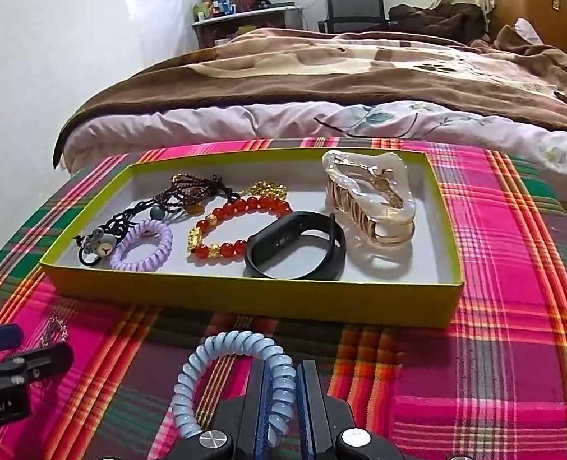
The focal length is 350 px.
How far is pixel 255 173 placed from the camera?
0.301 meters

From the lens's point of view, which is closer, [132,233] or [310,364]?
[310,364]

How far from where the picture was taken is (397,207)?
208 mm

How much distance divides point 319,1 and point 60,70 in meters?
1.957

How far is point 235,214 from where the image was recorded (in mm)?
271

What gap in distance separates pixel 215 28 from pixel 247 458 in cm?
288.2

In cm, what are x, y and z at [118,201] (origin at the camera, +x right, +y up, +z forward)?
(-15.7, 3.1, 30.4)

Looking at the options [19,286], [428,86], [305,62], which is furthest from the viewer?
[305,62]

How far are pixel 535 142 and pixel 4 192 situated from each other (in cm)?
170.5

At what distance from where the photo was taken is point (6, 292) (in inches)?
9.57

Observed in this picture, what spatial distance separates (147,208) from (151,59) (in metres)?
2.057

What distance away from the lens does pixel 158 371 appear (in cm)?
16.7

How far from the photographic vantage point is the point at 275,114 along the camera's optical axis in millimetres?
644

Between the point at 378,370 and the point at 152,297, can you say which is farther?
the point at 152,297

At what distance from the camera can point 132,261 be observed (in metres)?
0.245

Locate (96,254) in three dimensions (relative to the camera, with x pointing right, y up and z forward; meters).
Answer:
(-0.142, -0.014, 0.236)

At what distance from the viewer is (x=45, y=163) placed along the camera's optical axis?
1.283 meters

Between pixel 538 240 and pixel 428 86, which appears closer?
pixel 538 240

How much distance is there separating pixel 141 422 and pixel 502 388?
18.3cm

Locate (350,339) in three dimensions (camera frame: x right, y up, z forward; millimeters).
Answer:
(35, -56, 170)

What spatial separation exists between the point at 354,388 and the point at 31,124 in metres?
1.633

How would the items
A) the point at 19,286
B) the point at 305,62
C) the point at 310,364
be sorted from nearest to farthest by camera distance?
the point at 310,364
the point at 19,286
the point at 305,62

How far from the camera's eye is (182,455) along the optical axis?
0.061m
